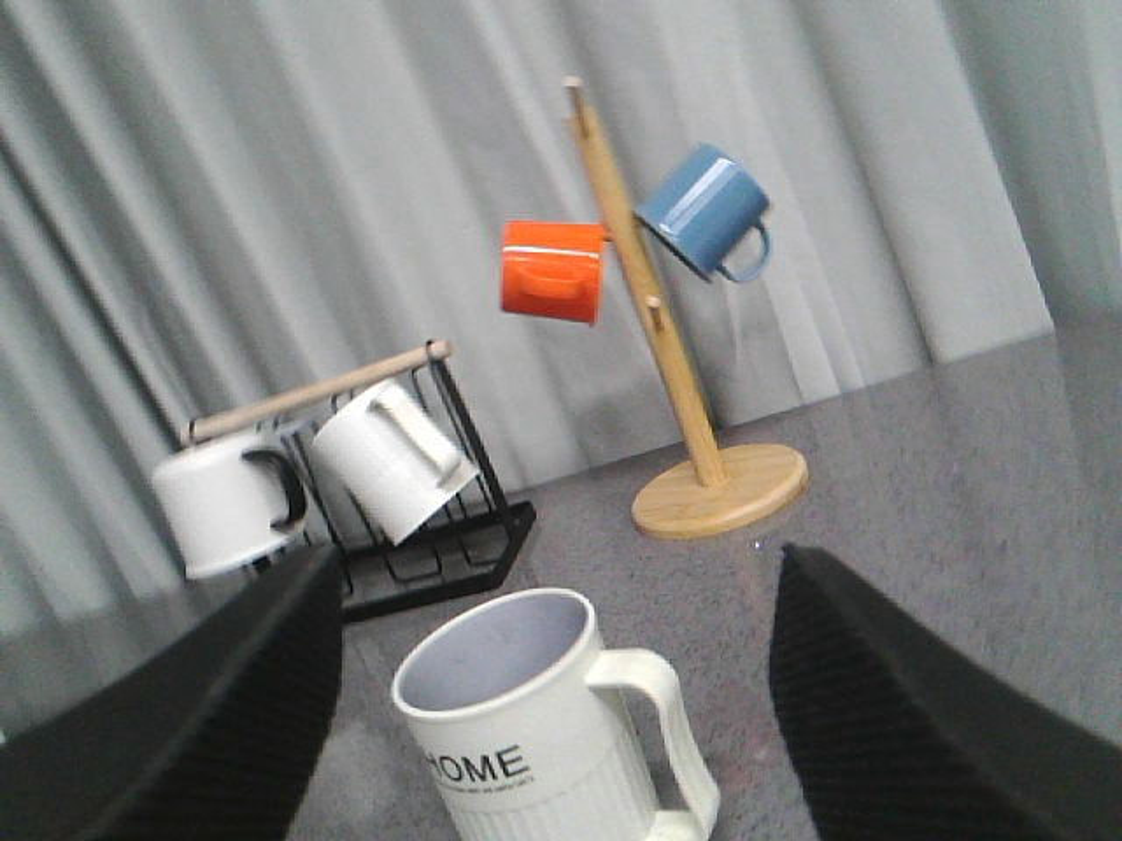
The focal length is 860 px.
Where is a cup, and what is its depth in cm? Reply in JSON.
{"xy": [509, 696], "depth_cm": 29.3}
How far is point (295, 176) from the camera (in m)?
0.817
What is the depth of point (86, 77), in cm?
81.7
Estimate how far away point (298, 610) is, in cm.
9.6
